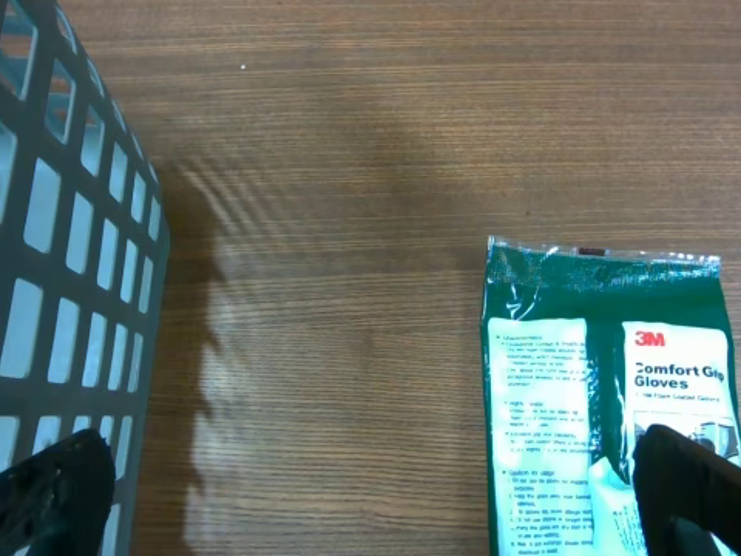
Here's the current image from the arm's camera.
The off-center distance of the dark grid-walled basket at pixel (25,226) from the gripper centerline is 0.100 meters left.
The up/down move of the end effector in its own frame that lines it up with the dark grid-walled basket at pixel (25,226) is 0.023 meters up.
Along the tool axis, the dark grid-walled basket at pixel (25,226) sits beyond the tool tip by 0.064 meters.
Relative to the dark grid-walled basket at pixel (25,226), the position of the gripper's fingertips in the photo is lower.
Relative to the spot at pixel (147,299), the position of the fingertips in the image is lower.
